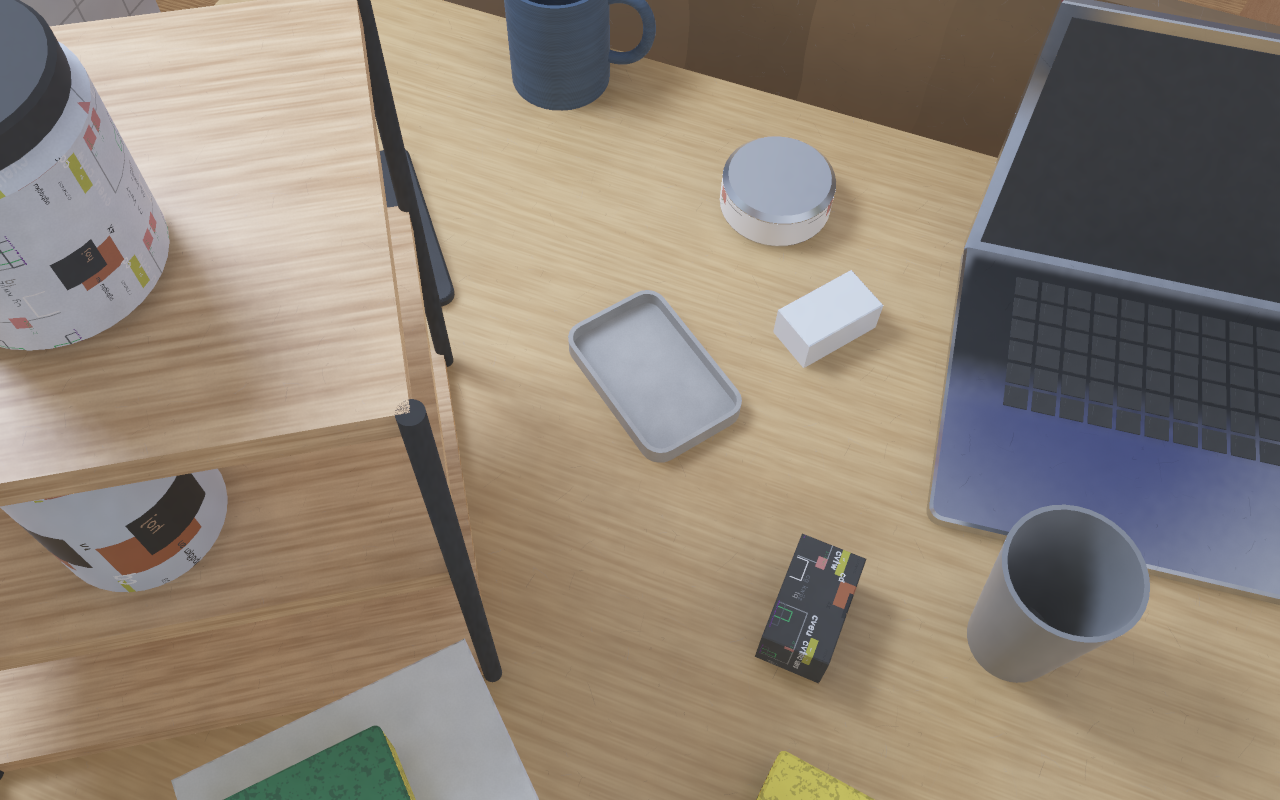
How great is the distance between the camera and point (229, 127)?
18.74 inches

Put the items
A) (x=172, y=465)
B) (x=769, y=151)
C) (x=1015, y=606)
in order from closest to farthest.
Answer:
(x=172, y=465) < (x=1015, y=606) < (x=769, y=151)

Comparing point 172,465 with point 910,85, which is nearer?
point 172,465

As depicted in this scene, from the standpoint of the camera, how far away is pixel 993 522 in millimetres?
731

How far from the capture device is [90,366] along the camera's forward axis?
41.6 centimetres

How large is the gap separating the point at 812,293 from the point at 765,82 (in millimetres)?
298

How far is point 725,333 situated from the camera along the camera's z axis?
2.673 ft

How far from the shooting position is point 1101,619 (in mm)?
642

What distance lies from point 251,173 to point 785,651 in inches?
15.67

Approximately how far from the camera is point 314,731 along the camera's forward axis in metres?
0.506

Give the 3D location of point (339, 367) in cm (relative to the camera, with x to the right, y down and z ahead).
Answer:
(-11.1, -1.2, 41.8)

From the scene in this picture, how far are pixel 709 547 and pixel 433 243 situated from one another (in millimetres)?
309

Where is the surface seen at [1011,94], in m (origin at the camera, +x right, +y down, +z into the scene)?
(0.303, -0.249, 0.926)

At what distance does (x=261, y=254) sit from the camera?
0.443 m

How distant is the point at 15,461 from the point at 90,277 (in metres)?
0.069

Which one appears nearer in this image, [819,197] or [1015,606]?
[1015,606]

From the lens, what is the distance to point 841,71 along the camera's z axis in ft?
3.181
